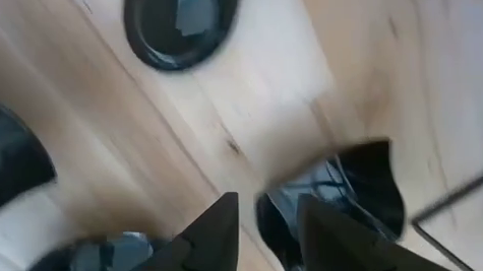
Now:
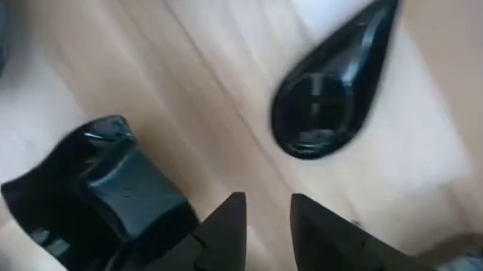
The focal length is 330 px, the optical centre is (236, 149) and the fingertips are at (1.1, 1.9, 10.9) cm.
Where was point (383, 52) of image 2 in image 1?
out of view
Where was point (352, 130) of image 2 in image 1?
[219, 35]
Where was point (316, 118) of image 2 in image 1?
[180, 21]
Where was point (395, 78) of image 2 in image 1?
out of view
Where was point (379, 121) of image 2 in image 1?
[246, 28]
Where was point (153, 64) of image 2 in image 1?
out of view
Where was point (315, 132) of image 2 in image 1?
[180, 39]
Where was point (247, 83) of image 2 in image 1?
out of view
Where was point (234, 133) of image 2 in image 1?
[84, 45]
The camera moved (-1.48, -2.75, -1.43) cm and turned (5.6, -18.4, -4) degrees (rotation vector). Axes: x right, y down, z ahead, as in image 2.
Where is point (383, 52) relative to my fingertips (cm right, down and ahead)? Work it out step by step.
Match in image 1: out of view, so can't triangulate
Depth by eye ≈ 15.6 cm
Right of the camera = (x - centre x) × depth / focal length = (383 - 236) × 15.6 / 330 = 6.9 cm
Down from the camera = (y - centre y) × depth / focal length = (52 - 149) × 15.6 / 330 = -4.6 cm
Offset = (right, down, depth) - fingertips = (6.9, -4.6, 15.6) - (1.1, 1.9, 10.9) = (5.8, -6.5, 4.7) cm
Would closing now pinch that exact spot? no
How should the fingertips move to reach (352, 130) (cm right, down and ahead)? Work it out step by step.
Match in image 1: (219, 35)
Lens distortion: small
Without the rotation = (219, 35) rotated by (-5.6, 18.4, 4) degrees = (333, 69)
Disparity in y = 69 - 130 = -61 px
Pixels from centre = 69 - 149 = -80 px
Depth = (focal length × move down - pixels from centre × move ahead) / disparity = (330 × (-2.75) - (-80) × (-1.43)) / (-61) = (-907.5 - 114.4) / (-61) = -1021.9 / (-61) = 16.8 cm
Right of the camera = (x - centre x) × depth / focal length = (352 - 236) × 16.8 / 330 = 5.9 cm
Down from the camera = (y - centre y) × depth / focal length = (130 - 149) × 16.8 / 330 = -1.0 cm
Offset = (right, down, depth) - fingertips = (5.9, -1.0, 16.8) - (1.1, 1.9, 10.9) = (4.8, -2.9, 5.9) cm
Would closing now pinch that exact spot? no
